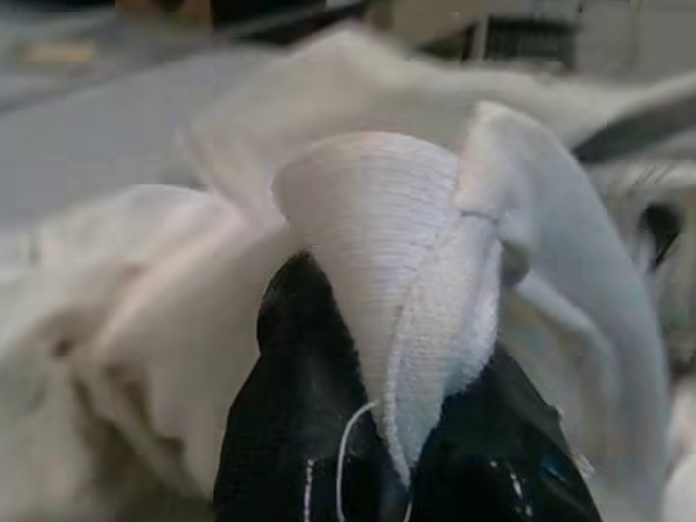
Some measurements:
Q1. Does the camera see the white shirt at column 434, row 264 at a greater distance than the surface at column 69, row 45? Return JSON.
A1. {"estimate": false}

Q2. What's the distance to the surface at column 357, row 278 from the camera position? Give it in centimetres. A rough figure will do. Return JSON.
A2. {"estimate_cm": 7}

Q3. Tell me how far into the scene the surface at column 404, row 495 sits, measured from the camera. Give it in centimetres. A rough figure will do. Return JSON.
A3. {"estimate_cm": 6}

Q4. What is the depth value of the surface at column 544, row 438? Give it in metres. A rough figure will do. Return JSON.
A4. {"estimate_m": 0.06}

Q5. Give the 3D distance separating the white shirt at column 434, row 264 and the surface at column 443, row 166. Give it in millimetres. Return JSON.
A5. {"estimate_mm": 13}

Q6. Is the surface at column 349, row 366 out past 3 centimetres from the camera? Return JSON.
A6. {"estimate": true}

